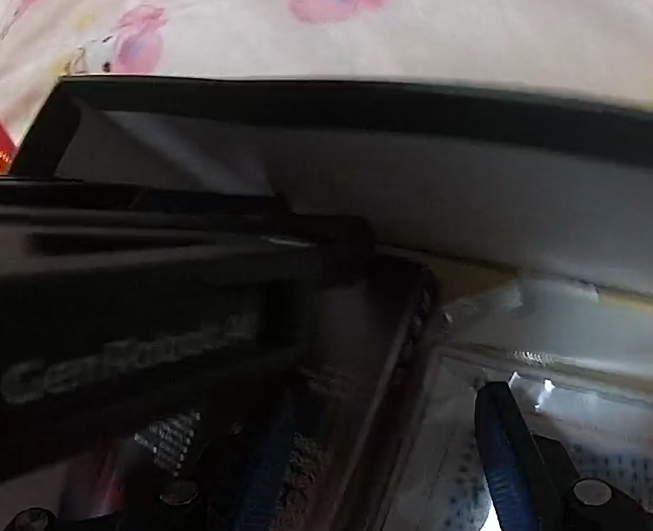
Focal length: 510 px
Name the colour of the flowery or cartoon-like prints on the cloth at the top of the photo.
Pink

The spot located at (x=357, y=442) — depth?
0.126 m.

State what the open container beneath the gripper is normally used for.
It is used for holding and storing items.

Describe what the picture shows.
A gripper with dark fingers reaches into an open box with a dark rim that holds clear plastic packaging, all resting on a pale patterned cloth.

